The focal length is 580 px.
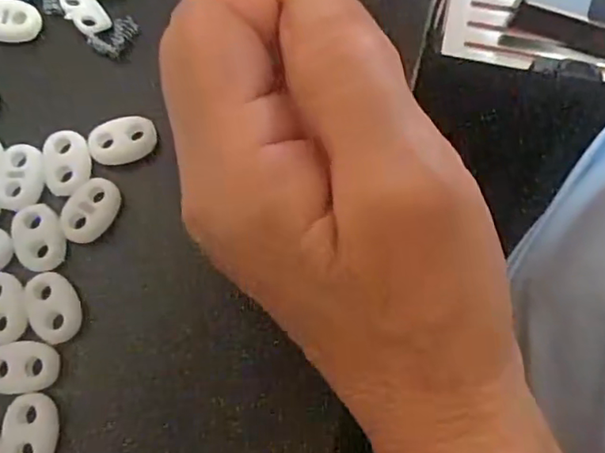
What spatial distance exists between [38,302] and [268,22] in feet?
0.366

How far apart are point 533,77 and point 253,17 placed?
23.39 inches

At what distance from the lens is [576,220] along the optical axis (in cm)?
27.8

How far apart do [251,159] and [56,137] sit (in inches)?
4.24

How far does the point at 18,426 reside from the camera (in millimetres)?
168

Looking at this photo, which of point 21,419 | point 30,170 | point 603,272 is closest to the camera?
point 21,419

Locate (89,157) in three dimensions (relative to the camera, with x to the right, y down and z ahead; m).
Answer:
(-0.071, -0.023, 0.194)

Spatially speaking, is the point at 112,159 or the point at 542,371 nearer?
the point at 112,159

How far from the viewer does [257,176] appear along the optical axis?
11.6 cm

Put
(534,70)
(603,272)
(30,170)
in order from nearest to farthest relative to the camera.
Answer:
(30,170) < (603,272) < (534,70)

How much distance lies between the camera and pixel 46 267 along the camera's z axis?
0.602ft

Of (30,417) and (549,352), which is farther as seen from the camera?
(549,352)

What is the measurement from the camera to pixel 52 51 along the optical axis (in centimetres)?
21.3

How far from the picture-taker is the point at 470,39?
70.5cm

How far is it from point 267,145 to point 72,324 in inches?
3.92

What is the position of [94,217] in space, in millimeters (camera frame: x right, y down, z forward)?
(-67, -3, 187)

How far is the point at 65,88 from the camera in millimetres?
212

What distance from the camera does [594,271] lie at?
0.794 feet

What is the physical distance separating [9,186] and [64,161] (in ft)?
0.064

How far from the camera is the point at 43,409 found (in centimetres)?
17.1

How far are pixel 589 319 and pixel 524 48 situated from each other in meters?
0.558

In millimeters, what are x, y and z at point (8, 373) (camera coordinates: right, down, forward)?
(-88, 44, 174)

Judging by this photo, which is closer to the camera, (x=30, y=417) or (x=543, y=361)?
(x=30, y=417)
